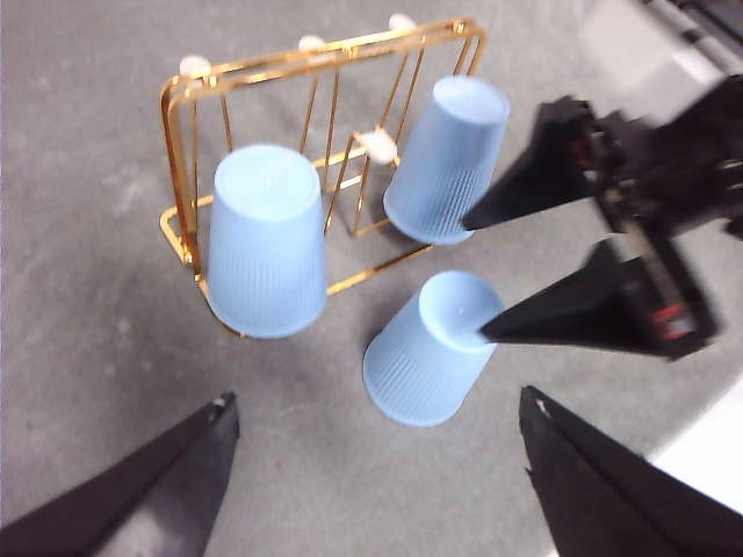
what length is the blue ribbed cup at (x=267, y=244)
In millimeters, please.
123 mm
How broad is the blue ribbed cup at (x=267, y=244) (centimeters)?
7 cm
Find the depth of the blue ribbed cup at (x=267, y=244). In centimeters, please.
29 cm
